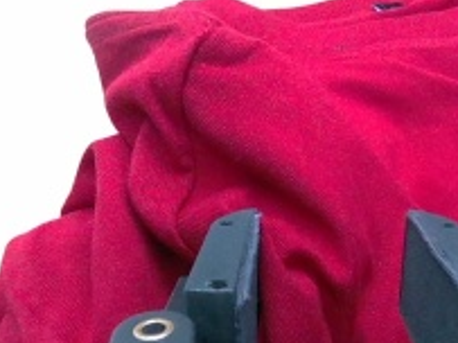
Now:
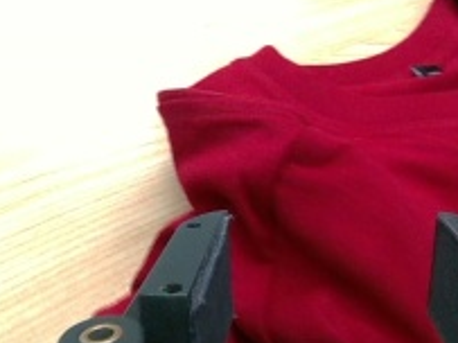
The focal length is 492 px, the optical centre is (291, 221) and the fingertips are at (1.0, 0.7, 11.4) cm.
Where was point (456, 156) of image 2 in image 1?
[405, 75]
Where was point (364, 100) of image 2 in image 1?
[316, 34]
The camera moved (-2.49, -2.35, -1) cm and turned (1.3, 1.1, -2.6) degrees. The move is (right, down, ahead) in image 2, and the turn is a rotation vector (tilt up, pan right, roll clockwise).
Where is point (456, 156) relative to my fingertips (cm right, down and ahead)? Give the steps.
Same point in image 1: (405, 75)
Lens distortion: small
Without the rotation = (405, 75) rotated by (-1.3, -1.1, 2.6) degrees = (401, 93)
Parallax in y = 93 - 156 = -63 px
Pixels from centre = 93 - 221 = -128 px
Depth = (focal length · move down - pixels from centre · move ahead) / parallax = (492 · (-2.35) - (-128) · (-1)) / (-63) = (-1156.2 - 128) / (-63) = -1284.2 / (-63) = 20.4 cm
Right of the camera = (x - centre x) · depth / focal length = (456 - 291) · 20.4 / 492 = 6.8 cm
Down from the camera = (y - centre y) · depth / focal length = (156 - 221) · 20.4 / 492 = -2.7 cm
Offset = (right, down, depth) - fingertips = (6.8, -2.7, 20.4) - (1.0, 0.7, 11.4) = (5.8, -3.4, 9.0) cm
Between the fingers? no
